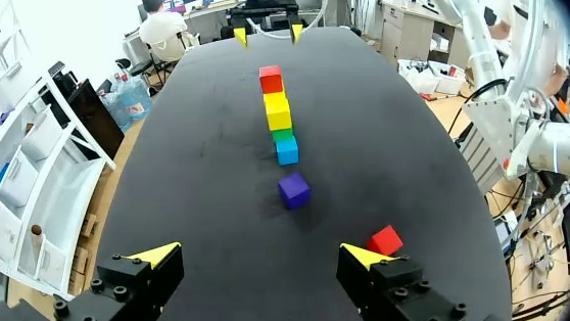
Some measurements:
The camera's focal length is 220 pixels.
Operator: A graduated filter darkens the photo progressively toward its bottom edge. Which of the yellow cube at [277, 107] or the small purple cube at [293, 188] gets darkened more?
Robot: The small purple cube
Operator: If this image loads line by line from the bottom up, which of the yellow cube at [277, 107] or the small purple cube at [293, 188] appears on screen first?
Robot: The small purple cube
